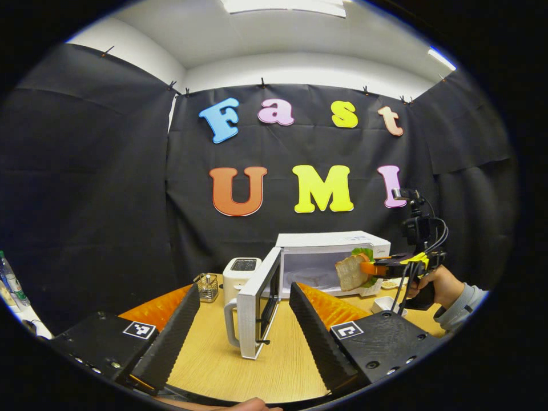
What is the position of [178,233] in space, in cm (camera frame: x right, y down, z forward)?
(-54.7, 18.7, 94.4)

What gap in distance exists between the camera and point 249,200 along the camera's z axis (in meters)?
0.996

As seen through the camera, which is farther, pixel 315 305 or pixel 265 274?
pixel 265 274

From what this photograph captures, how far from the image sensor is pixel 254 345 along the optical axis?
25.5 cm

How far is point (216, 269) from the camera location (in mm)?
973

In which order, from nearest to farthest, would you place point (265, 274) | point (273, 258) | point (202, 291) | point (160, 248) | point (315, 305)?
point (315, 305), point (265, 274), point (273, 258), point (202, 291), point (160, 248)

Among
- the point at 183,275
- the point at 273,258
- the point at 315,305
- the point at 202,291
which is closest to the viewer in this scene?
the point at 315,305

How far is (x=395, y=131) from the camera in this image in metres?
1.018

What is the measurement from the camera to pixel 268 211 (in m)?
1.002

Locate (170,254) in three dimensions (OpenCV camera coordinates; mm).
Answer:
(-577, 320, 877)

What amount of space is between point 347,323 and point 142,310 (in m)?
0.121

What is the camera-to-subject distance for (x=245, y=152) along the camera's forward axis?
1.020m

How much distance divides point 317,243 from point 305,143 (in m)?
0.720

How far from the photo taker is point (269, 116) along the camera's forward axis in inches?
40.93

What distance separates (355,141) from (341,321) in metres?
1.212

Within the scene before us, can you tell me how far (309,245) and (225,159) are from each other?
2.427ft

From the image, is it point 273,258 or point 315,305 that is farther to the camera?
point 273,258

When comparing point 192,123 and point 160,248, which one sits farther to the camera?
point 192,123

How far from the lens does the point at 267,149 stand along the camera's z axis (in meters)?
1.031

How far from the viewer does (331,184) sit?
3.371 ft

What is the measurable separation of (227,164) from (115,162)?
626mm

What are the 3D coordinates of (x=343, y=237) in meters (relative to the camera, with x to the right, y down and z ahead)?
(0.283, 0.144, 0.692)

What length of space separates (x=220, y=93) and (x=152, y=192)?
2.914 feet
